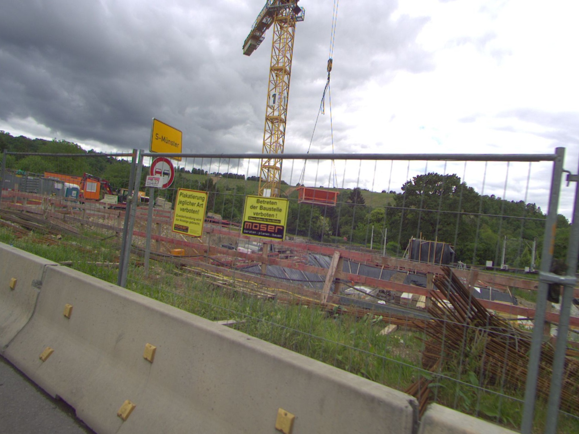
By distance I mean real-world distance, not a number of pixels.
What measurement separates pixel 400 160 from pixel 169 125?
5.84 m

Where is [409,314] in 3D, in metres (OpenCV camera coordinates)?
(12.28, 9.53, 35.57)

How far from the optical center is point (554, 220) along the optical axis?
5.63 ft

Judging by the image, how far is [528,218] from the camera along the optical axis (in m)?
1.74

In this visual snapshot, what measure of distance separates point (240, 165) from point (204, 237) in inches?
26.1

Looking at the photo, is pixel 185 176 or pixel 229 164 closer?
pixel 229 164

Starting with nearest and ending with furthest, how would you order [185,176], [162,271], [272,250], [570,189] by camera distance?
1. [570,189]
2. [272,250]
3. [185,176]
4. [162,271]

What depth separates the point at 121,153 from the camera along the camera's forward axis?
12.3ft

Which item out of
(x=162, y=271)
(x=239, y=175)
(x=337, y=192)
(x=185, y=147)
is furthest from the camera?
(x=337, y=192)

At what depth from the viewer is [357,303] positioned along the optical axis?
35118 millimetres

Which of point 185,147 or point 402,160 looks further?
point 185,147

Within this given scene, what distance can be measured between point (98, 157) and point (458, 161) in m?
3.66

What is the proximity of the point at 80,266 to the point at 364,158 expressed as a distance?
18.1 feet

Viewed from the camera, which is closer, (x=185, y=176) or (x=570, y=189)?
(x=570, y=189)

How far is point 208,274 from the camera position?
911cm

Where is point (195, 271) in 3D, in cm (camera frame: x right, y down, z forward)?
(-236, 133, 908)

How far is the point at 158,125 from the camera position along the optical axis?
670 cm

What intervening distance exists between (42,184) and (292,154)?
113 ft

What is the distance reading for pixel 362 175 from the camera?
2259mm

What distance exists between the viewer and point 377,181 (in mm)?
2252

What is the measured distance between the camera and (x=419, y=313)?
31513 millimetres

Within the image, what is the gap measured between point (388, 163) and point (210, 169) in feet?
5.02

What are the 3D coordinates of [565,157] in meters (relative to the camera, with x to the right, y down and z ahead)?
(1.34, -0.28, 1.67)
